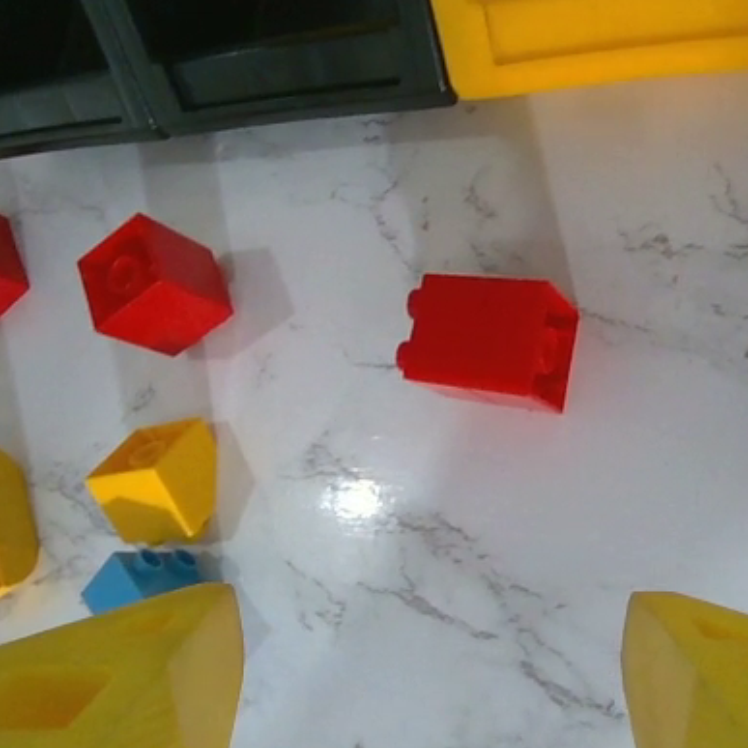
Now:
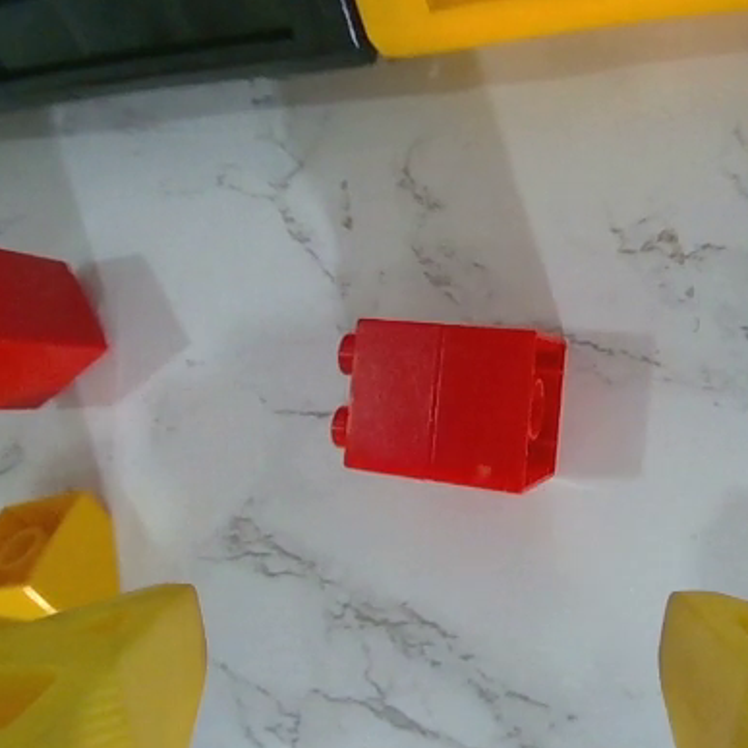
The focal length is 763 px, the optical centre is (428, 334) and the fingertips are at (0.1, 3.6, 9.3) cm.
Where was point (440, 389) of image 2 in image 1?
[478, 325]
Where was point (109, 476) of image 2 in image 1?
[219, 412]
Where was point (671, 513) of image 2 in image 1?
[650, 441]
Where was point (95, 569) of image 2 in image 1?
[200, 478]
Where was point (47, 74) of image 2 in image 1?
[224, 106]
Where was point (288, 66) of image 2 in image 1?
[393, 105]
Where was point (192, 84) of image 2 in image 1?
[323, 118]
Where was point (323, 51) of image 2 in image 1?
[419, 93]
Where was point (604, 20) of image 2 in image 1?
[616, 74]
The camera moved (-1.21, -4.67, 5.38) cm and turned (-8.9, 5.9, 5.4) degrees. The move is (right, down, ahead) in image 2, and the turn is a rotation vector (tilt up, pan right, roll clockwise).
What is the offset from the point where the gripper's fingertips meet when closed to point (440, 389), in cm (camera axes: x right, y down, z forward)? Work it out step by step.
Same point in image 1: (478, 325)
Lens distortion: small
With the camera's turn undone = (478, 325) rotated by (8.9, -5.9, -5.4) degrees = (393, 204)
Disparity in y = 204 - 389 = -185 px
Pixels from centre = 204 - 334 = -130 px
Depth = (focal length * move down - pixels from centre * move ahead) / disparity = (763 * (-4.67) - (-130) * 5.38) / (-185) = (-3563.21 - (-699.4)) / (-185) = -2863.81 / (-185) = 15.5 cm
Right of the camera = (x - centre x) * depth / focal length = (440 - 428) * 15.5 / 763 = 0.2 cm
Down from the camera = (y - centre y) * depth / focal length = (389 - 334) * 15.5 / 763 = 1.1 cm
Offset = (right, down, depth) - fingertips = (0.2, 1.1, 15.5) - (0.1, 3.6, 9.3) = (0.1, -2.5, 6.2) cm
Between the fingers? no
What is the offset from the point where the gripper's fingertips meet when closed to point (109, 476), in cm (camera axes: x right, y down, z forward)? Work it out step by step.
Same point in image 1: (219, 412)
Lens distortion: small
With the camera's turn undone = (219, 412) rotated by (8.9, -5.9, -5.4) degrees = (136, 318)
Disparity in y = 318 - 476 = -158 px
Pixels from centre = 318 - 334 = -16 px
Depth = (focal length * move down - pixels from centre * move ahead) / disparity = (763 * (-4.67) - (-16) * 5.38) / (-158) = (-3563.21 - (-86.08)) / (-158) = -3477.13 / (-158) = 22.0 cm
Right of the camera = (x - centre x) * depth / focal length = (109 - 428) * 22.0 / 763 = -9.2 cm
Down from the camera = (y - centre y) * depth / focal length = (476 - 334) * 22.0 / 763 = 4.1 cm
Offset = (right, down, depth) - fingertips = (-9.2, 4.1, 22.0) - (0.1, 3.6, 9.3) = (-9.3, 0.5, 12.7) cm
Between the fingers? no
